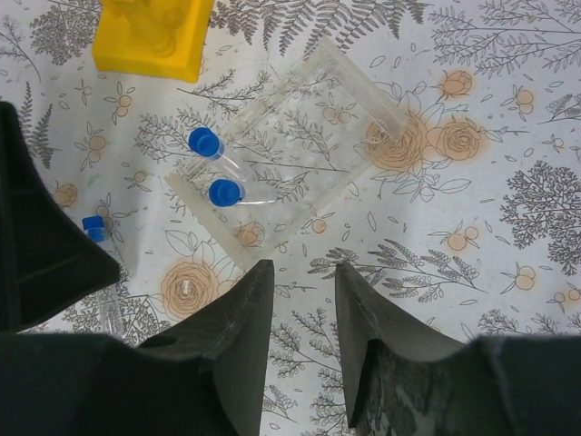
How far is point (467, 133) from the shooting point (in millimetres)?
255

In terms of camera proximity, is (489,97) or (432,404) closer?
(432,404)

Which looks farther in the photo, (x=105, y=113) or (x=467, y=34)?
(x=105, y=113)

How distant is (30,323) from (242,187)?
142 mm

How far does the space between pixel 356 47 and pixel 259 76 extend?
7.1cm

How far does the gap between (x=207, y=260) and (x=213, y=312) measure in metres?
0.180

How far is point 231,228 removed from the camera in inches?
10.58

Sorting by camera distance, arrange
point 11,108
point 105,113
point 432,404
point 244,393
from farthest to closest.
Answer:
point 105,113 > point 11,108 > point 244,393 > point 432,404

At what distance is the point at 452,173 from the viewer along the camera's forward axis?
253 millimetres

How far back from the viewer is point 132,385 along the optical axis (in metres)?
0.039

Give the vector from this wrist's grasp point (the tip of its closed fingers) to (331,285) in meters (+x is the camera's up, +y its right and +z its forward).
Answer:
(-0.024, 0.022, 0.106)

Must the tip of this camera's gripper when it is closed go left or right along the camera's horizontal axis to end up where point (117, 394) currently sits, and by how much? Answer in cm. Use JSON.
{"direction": "left", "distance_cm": 2.1}

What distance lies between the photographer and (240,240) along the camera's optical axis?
26.7 centimetres

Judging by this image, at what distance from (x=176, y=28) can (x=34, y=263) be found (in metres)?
0.181

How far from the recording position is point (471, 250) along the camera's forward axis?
0.246m

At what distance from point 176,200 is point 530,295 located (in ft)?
0.789

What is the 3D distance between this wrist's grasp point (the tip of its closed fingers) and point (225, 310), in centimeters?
5.8

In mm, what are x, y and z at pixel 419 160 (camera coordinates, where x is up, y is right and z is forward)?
(38, 86, 257)

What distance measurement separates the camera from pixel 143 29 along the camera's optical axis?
248 mm

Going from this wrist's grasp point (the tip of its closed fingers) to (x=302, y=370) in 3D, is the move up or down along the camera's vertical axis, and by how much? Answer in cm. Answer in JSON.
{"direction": "down", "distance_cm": 7.8}

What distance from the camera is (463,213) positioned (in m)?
0.249

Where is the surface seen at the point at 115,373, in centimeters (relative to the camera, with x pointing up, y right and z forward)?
(-1.4, -1.6, 3.6)

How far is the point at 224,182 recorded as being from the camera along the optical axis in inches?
7.14

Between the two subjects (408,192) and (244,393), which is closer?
(244,393)

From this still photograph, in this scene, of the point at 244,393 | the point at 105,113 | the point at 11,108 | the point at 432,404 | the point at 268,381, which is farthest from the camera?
the point at 105,113

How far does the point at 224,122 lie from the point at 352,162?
9.5 centimetres

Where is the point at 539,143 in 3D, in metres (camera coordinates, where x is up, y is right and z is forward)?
(0.048, 0.162, 0.248)
